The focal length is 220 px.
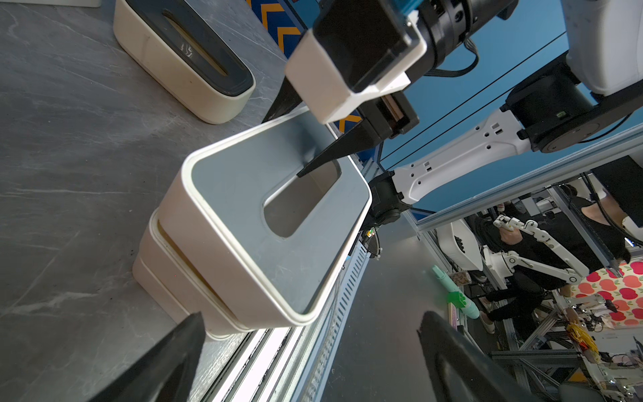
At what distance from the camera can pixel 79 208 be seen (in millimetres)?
235

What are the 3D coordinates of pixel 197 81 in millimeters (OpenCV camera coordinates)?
(-173, -159, 331)

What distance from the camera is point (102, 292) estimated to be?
0.723 feet

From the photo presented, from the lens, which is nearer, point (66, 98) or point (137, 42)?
point (66, 98)

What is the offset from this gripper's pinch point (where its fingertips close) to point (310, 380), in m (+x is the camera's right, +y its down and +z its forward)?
(-0.006, 0.193, 0.224)

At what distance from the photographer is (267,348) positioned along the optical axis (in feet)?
0.985

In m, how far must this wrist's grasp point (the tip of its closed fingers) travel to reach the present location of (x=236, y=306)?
0.080

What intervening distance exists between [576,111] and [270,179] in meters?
0.399

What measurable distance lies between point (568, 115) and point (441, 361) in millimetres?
382

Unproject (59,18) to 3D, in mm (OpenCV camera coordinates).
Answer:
(-342, -224, 300)

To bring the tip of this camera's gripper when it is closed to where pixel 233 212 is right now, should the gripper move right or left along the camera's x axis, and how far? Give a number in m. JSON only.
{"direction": "left", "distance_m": 0.049}

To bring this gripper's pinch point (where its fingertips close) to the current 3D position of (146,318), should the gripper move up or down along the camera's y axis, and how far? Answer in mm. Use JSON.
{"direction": "down", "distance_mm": 68}

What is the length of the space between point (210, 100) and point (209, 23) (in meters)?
0.291

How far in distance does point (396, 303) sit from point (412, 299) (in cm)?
8.2

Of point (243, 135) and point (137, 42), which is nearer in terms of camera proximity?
point (243, 135)

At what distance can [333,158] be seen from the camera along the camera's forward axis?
184 millimetres

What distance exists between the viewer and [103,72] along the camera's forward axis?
30.8 cm

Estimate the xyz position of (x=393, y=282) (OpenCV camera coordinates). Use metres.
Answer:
(0.196, 0.198, 0.561)

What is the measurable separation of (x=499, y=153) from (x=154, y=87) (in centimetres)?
54.7

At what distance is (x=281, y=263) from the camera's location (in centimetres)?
14.5

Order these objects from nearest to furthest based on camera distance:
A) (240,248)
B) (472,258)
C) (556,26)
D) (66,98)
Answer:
(240,248) < (66,98) < (556,26) < (472,258)

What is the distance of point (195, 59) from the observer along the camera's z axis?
13.26 inches

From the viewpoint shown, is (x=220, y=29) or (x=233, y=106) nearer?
(x=233, y=106)

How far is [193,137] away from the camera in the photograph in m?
0.360

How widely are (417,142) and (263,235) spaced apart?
0.684 meters

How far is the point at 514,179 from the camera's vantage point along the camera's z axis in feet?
1.979

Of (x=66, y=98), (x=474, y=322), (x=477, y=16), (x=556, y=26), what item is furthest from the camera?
(x=474, y=322)
